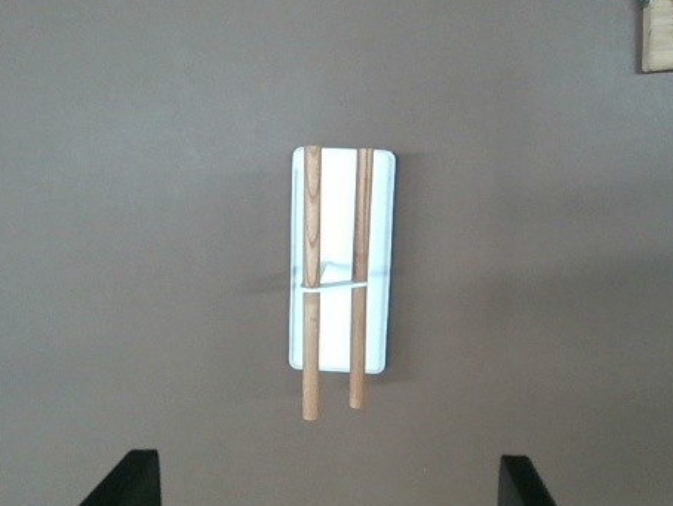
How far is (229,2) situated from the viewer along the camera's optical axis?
0.589 metres

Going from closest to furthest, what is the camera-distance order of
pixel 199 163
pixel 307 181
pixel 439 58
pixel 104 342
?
pixel 307 181, pixel 439 58, pixel 199 163, pixel 104 342

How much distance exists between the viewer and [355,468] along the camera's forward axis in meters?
0.657

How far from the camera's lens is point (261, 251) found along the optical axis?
24.67 inches

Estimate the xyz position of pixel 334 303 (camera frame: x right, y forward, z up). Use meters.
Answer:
(-0.002, 0.595, -0.052)

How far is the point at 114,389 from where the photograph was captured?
0.668 meters

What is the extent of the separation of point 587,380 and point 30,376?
2.078 feet

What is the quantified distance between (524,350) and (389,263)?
0.582ft

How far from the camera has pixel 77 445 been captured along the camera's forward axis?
0.684 metres

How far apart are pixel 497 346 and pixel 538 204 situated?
0.525 feet

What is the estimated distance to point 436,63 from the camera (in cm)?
57.9

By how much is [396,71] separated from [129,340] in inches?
16.27

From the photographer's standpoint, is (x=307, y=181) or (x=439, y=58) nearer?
(x=307, y=181)

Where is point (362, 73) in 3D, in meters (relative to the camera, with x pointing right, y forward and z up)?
(0.027, 0.588, 0.182)

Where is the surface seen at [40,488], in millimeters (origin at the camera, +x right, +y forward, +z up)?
(-355, 697, -284)

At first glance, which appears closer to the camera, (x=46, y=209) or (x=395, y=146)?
(x=395, y=146)

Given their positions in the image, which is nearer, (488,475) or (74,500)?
(488,475)

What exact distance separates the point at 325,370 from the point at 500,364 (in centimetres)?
19.3

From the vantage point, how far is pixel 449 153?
59.2 cm

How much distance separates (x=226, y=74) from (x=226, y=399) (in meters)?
0.355

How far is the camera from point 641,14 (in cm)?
55.3

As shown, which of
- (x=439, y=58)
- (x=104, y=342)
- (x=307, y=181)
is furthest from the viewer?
(x=104, y=342)

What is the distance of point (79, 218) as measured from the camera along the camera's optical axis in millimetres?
639
